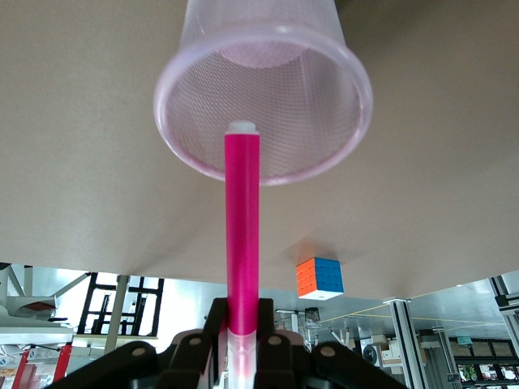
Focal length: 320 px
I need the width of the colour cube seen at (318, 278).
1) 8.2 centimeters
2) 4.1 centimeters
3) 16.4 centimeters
1)
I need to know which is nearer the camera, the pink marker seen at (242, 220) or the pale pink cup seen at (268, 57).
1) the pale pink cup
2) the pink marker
2)
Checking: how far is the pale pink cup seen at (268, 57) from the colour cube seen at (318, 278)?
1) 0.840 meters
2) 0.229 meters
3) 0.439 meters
3)
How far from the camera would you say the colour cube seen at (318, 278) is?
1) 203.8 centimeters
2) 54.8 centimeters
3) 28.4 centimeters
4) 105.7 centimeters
2)
